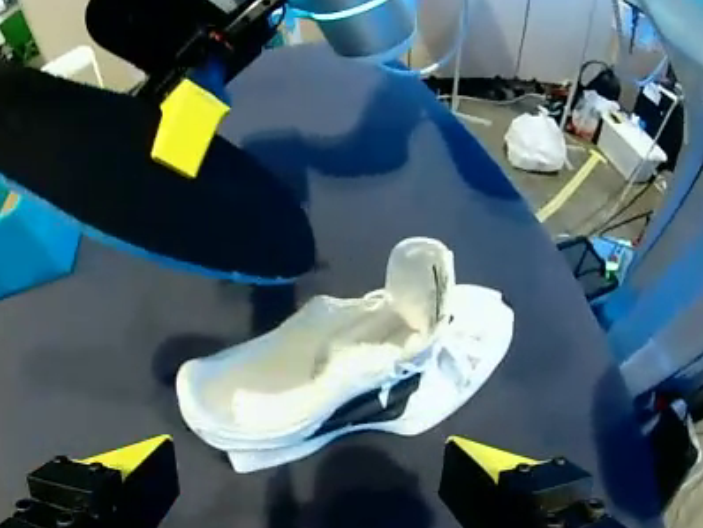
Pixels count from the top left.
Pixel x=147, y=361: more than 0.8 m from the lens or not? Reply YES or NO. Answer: NO
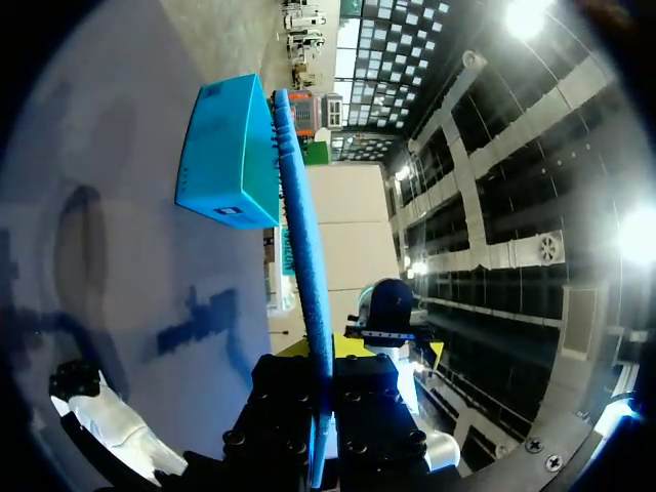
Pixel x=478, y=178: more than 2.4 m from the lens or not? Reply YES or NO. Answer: YES
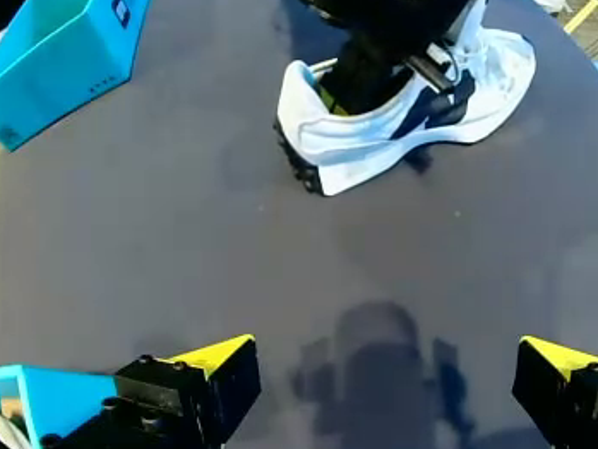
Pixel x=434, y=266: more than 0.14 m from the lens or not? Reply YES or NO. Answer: YES
